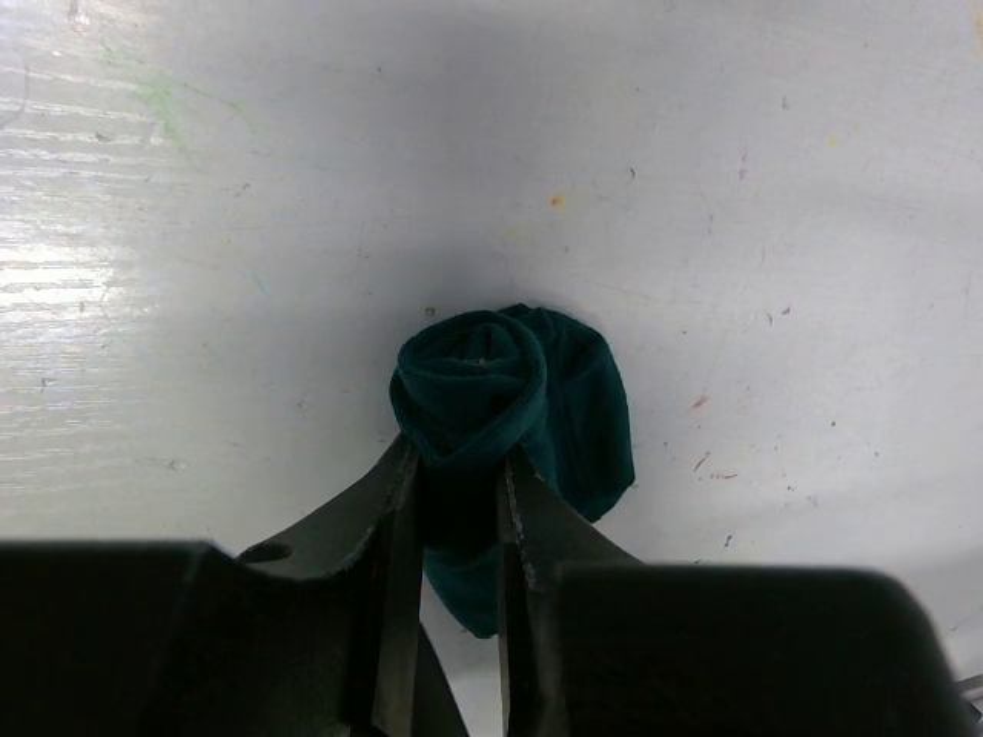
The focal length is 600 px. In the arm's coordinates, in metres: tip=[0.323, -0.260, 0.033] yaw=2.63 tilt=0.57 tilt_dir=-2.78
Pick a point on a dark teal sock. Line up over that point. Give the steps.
Dark teal sock: pixel (486, 383)
Spot straight below the gripper: (465, 443)
Offset right in the picture ≈ 0.004 m
Offset up in the picture ≈ 0.018 m
Picture right, in the arm's axes = (cos(yaw), sin(yaw)) = (cos(2.63), sin(2.63)) = (-0.872, 0.490)
Picture up, in the arm's axes = (-sin(yaw), cos(yaw)) = (-0.490, -0.872)
Move = offset right × picture right + offset up × picture up = 0.004 × (-0.872, 0.490) + 0.018 × (-0.490, -0.872) = (-0.012, -0.014) m
Target = tip + move = (0.323, -0.260) + (-0.012, -0.014) = (0.311, -0.274) m
Distance to move = √((-0.012)² + (-0.014)²) = 0.018 m
Already lined up (within 0.02 m)? 0.018 < 0.02, so yes
